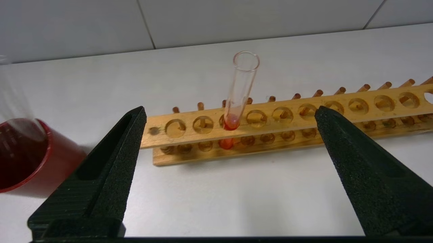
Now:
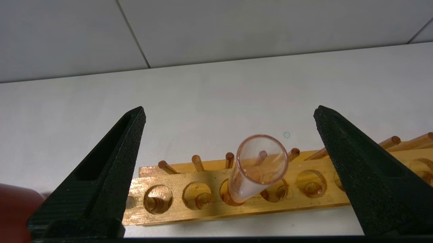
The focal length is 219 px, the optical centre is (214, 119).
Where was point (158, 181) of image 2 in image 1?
[174, 117]
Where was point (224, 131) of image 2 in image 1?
[219, 96]
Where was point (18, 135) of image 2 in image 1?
[47, 104]
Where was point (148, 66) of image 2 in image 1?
[154, 47]
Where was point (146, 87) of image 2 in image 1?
[154, 64]
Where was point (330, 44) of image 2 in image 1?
[303, 29]
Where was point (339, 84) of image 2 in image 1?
[310, 60]
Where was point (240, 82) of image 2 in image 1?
[230, 59]
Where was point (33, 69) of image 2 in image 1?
[56, 50]
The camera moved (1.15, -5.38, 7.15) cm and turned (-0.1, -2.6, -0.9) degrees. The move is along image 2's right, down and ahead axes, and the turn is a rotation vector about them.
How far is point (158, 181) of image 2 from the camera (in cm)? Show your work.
In image 1: (174, 117)
Lens distortion: small
With the camera's turn undone = (174, 117) rotated by (0.1, 2.6, 0.9) degrees = (184, 116)
Disparity in y = 116 - 181 = -65 px
Pixels from centre = 116 - 119 = -3 px
Depth = (focal length * move down - pixels from centre * move ahead) / disparity = (219 * (-5.38) - (-3) * 7.15) / (-65) = (-1178.22 - (-21.45)) / (-65) = -1156.77 / (-65) = 17.8 cm
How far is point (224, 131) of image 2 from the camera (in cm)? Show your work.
In image 1: (219, 96)
Lens distortion: small
With the camera's turn undone = (219, 96) rotated by (0.1, 2.6, 0.9) degrees = (229, 96)
Disparity in y = 96 - 131 = -35 px
Pixels from centre = 96 - 119 = -23 px
Depth = (focal length * move down - pixels from centre * move ahead) / disparity = (219 * (-5.38) - (-23) * 7.15) / (-35) = (-1178.22 - (-164.45)) / (-35) = -1013.77 / (-35) = 29.0 cm
